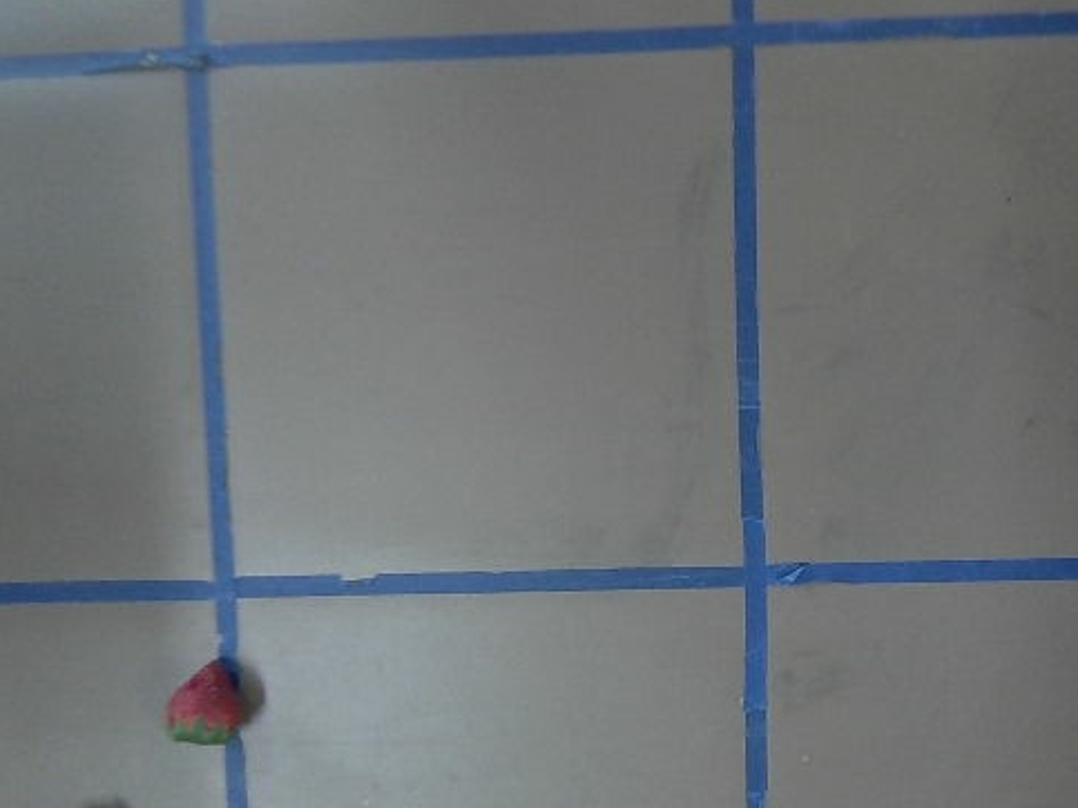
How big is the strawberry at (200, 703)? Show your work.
Real span: about 3.2 cm
Edge pixels: (188, 679), (220, 743)
Apparent span = sqrt((220 - 188)^2 + (743 - 679)^2) = 72 px
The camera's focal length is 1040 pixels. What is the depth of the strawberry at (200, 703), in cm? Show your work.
Depth = focal length * real span / apparent span = 1040 * 3.2 / 72 = 46.2 cm
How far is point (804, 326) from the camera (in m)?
0.459
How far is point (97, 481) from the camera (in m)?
0.472
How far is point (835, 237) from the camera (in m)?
0.456
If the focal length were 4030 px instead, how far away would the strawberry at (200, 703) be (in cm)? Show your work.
Depth = focal length * real span / apparent span = 4030 * 3.2 / 72 = 179.1 cm
